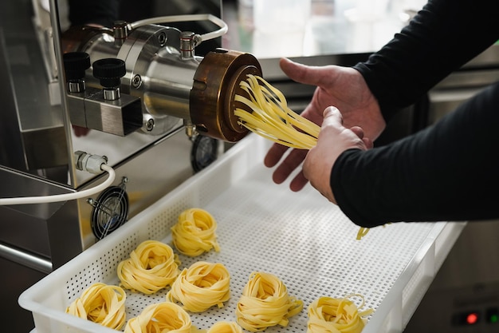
- the white hose at <187, 19> z-depth: 1.44 m
- true distance the white hose at <187, 19> to the pasta nest on tray at <149, 267>: 0.37 m
- the pasta nest on tray at <149, 267> camera distance: 1.40 m
- depth reading for the machine control lever at <110, 76>: 1.27 m
- depth reading for point <185, 165>: 1.58 m
- point <43, 69> depth: 1.33 m
- point <495, 239> distance from lens: 1.78 m
